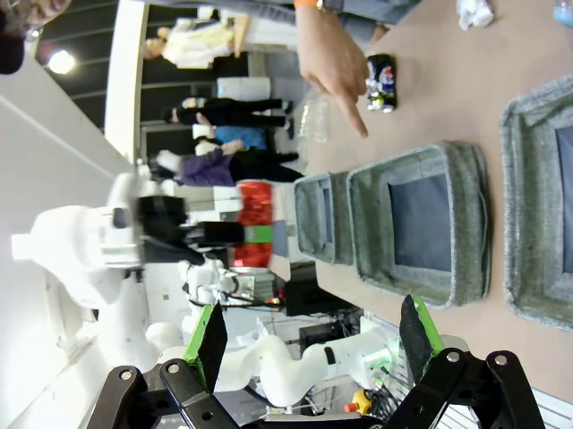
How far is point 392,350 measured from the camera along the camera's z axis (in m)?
0.886

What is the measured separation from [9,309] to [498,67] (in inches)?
96.23

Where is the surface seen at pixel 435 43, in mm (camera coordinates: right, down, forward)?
(246, -291, 438)

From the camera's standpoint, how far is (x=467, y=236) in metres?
0.379

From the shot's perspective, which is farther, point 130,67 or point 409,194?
point 130,67

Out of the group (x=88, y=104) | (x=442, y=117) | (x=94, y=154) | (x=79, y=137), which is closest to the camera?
(x=442, y=117)

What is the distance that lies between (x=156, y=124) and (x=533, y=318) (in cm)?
630.9

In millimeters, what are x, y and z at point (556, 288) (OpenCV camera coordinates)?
(306, 75, 271)

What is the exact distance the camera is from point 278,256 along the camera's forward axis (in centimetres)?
215.2

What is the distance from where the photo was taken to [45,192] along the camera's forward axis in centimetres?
221.2

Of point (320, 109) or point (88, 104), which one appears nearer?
point (320, 109)

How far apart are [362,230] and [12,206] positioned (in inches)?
89.29

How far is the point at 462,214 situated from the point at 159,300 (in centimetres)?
565.5

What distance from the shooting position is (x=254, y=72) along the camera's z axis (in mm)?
5339

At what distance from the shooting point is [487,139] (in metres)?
0.377

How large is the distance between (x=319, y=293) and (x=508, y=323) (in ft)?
5.668

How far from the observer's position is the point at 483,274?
0.389 meters

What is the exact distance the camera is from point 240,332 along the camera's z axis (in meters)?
2.729

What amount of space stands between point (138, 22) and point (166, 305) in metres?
5.417

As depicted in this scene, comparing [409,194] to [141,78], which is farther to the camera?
[141,78]

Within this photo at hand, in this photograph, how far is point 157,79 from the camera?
5.598 m

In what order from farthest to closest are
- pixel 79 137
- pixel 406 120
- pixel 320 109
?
pixel 79 137 > pixel 320 109 > pixel 406 120

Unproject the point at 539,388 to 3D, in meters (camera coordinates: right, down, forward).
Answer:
(0.326, 0.213, 0.285)
